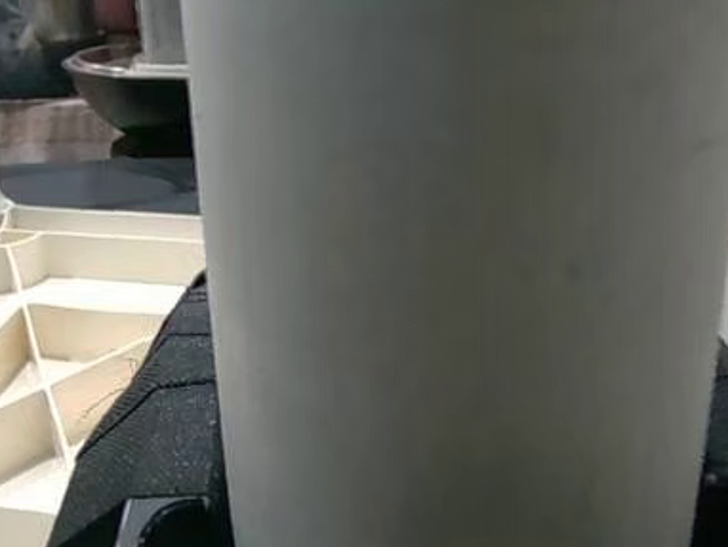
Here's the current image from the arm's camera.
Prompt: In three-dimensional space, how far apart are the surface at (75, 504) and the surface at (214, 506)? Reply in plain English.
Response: That's roughly 11 mm.

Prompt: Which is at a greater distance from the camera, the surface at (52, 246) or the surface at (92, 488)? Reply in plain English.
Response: The surface at (52, 246) is the farther one.

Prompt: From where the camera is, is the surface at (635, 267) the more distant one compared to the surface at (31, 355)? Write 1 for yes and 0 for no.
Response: 0

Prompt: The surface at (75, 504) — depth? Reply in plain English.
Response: Approximately 62 mm.

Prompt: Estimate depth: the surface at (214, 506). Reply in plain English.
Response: Roughly 62 mm from the viewpoint.

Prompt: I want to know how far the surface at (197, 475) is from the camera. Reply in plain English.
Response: It's 63 mm away.

